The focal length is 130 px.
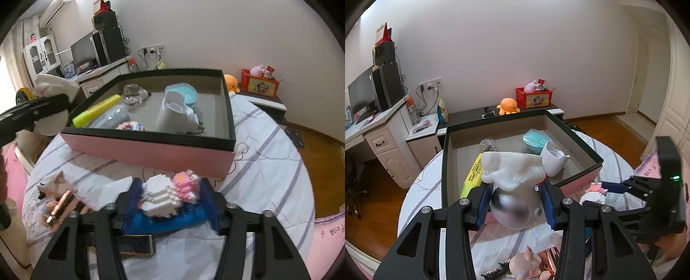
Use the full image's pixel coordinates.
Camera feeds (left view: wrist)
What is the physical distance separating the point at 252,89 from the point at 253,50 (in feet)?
1.34

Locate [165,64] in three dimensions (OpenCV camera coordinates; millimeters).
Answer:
(-42, -840, 1151)

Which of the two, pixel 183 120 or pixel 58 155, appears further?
pixel 58 155

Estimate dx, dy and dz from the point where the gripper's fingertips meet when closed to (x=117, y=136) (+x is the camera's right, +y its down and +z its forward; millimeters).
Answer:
(-59, -49, 10)

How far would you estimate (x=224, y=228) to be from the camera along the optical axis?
59mm

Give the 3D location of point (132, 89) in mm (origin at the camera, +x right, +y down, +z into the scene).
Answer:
(-77, -120, 251)

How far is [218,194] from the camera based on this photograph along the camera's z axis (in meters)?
0.08

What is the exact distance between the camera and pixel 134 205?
0.273 ft

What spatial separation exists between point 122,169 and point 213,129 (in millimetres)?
144

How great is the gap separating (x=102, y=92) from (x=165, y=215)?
1.012 feet

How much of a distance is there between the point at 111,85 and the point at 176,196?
329 millimetres

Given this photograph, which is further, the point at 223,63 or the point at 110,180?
the point at 223,63

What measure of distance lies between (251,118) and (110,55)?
1246 millimetres

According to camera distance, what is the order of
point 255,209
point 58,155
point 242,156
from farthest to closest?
point 58,155, point 242,156, point 255,209

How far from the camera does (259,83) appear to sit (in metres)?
0.82

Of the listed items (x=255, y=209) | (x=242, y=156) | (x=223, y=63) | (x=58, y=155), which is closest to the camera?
(x=255, y=209)

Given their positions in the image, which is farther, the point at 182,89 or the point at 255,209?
the point at 182,89

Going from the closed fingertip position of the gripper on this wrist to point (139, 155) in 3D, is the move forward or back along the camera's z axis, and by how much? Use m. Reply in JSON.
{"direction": "forward", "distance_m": 0.022}

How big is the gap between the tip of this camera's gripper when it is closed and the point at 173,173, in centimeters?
2.8

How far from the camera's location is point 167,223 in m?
0.11

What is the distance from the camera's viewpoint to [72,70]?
1.36m

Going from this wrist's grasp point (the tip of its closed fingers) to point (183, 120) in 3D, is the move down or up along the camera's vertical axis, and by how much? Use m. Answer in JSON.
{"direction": "up", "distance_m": 0.071}

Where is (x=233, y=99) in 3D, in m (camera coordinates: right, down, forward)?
(0.139, -0.105, 0.254)

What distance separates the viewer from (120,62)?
1011mm

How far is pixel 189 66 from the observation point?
1104 millimetres

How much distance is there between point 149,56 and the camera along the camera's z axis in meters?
1.10

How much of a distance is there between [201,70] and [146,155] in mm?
238
